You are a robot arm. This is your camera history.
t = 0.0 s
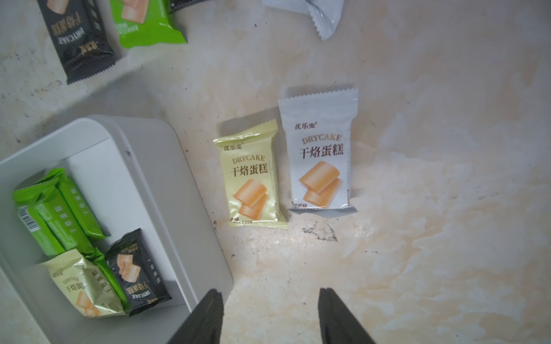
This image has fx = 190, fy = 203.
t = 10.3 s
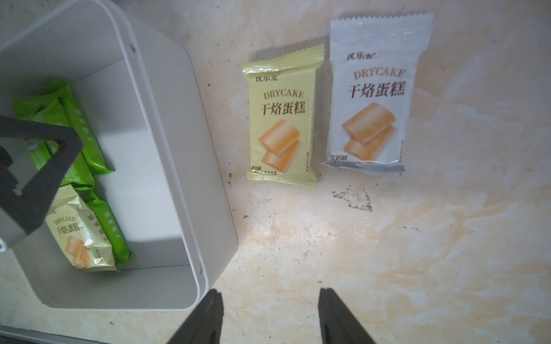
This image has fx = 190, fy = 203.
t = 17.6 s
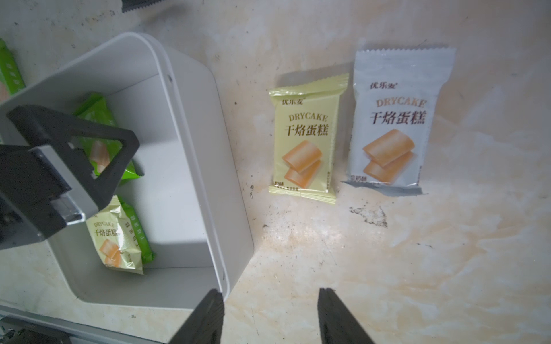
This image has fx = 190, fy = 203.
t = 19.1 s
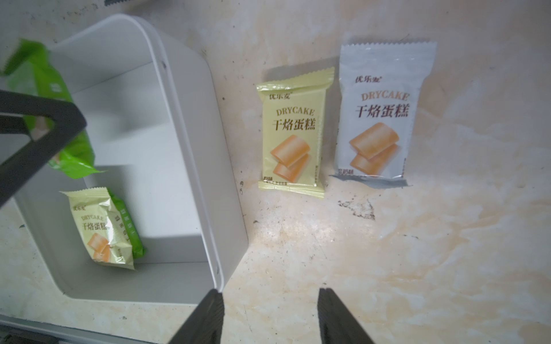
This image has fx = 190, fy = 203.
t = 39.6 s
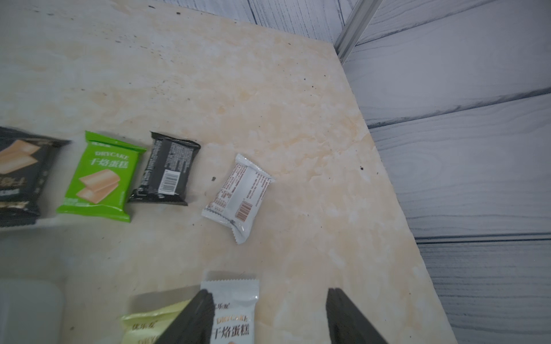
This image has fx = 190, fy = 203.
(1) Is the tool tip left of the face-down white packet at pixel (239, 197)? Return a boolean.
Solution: False
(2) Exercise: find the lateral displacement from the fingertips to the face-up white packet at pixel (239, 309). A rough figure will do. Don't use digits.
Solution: Left: three centimetres.
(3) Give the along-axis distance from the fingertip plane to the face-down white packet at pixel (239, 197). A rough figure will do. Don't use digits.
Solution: Twelve centimetres.
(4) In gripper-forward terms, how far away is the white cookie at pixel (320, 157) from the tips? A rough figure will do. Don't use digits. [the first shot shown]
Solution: Seven centimetres.
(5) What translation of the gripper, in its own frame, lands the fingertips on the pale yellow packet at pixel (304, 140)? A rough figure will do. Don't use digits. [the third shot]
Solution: Right: two centimetres, up: five centimetres, forward: eight centimetres.
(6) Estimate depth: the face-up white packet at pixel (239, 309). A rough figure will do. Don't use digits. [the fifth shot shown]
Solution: Seventeen centimetres.
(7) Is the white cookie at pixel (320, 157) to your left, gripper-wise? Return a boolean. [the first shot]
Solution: False
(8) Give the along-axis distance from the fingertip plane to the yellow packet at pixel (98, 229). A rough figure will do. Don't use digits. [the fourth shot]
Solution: Eight centimetres.
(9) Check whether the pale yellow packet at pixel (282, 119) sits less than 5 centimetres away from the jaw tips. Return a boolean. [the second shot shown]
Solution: False
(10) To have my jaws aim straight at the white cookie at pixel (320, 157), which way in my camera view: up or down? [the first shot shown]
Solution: Up.
